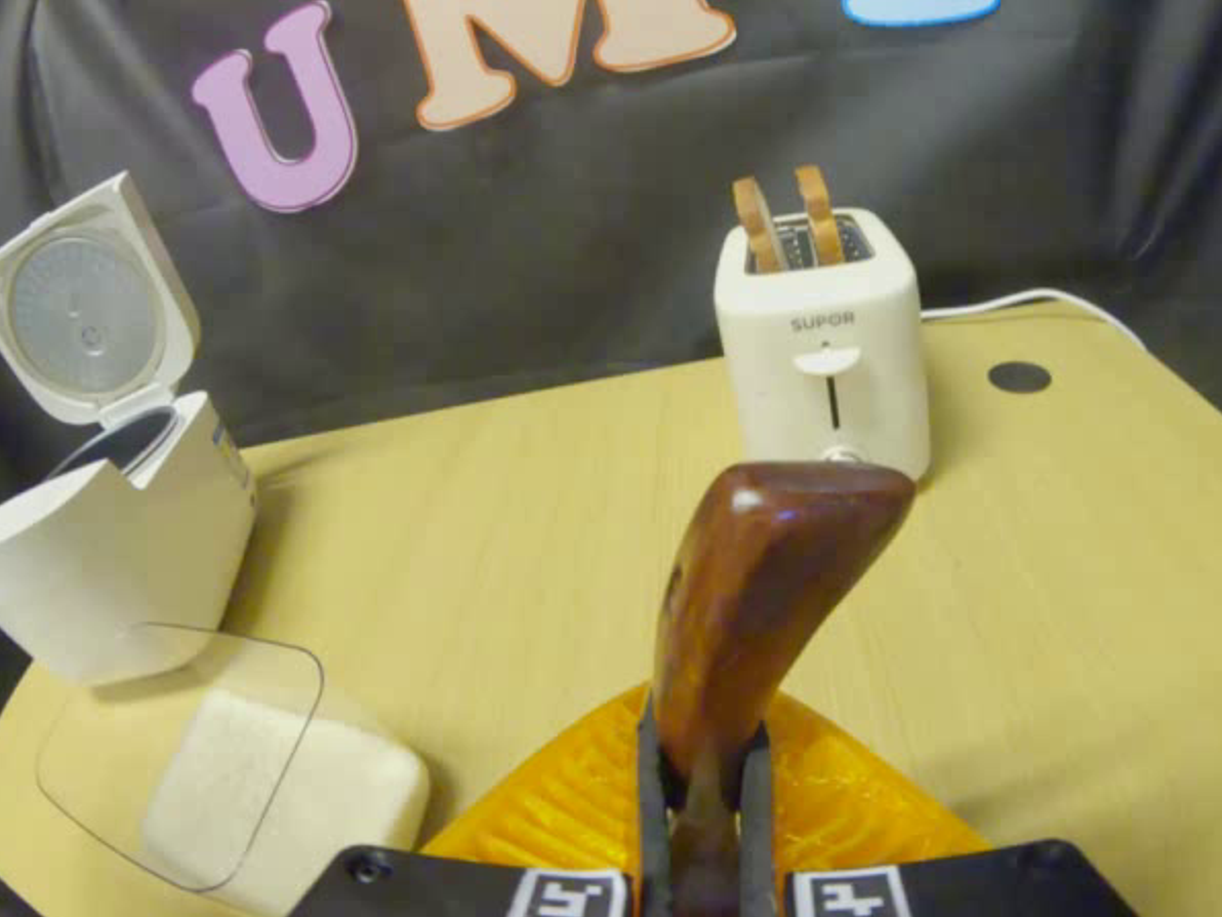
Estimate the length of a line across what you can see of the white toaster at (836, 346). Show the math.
Actual size ≈ 11.9 cm
Edges: (724, 355), (918, 340)
Size in the image = √((918 − 724)² + (355 − 340)²) = 195 px
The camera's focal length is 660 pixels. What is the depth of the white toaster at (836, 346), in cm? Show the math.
Distance = focal length × actual size ÷ size in the image = 660 × 11.9 ÷ 195 = 40.3 cm
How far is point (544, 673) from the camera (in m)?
0.354
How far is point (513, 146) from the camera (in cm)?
65.4
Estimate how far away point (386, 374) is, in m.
0.826
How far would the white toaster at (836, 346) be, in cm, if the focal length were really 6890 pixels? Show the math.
Distance = focal length × actual size ÷ size in the image = 6890 × 11.9 ÷ 195 = 420.5 cm
